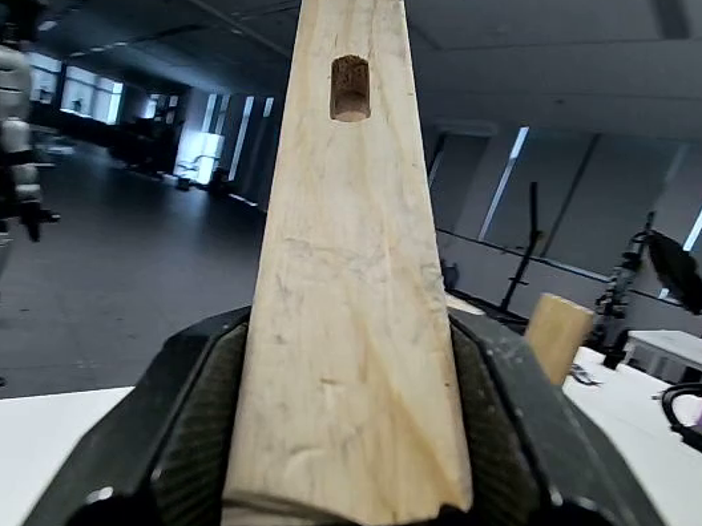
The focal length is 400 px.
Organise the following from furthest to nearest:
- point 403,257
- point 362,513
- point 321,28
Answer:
point 321,28, point 403,257, point 362,513

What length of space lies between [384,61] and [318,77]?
1.8cm

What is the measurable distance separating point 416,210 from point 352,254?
0.060 ft

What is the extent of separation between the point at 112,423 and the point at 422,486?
46 millimetres

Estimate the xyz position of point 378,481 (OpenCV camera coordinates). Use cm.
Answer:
(0.4, 3.4, 6.0)

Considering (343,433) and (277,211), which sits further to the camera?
(277,211)

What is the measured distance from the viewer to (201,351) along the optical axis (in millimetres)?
66

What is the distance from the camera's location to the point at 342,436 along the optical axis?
0.06 m

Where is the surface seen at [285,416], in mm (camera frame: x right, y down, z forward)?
(-11, 26, 66)

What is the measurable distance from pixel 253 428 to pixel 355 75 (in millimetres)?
89

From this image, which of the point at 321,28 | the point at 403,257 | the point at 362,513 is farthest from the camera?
the point at 321,28

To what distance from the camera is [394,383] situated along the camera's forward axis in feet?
0.22

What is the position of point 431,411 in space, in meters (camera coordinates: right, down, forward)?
(0.014, 0.025, 0.065)

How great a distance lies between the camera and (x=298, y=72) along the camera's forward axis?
10.9 centimetres

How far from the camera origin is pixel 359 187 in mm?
92

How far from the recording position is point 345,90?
0.352 feet

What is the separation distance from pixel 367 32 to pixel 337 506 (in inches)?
4.45

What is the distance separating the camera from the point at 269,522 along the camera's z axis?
5.8cm

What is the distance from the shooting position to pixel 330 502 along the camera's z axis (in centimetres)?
5.8

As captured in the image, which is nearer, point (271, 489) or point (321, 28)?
point (271, 489)

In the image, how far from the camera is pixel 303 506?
5.8cm

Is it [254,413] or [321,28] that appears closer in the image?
[254,413]
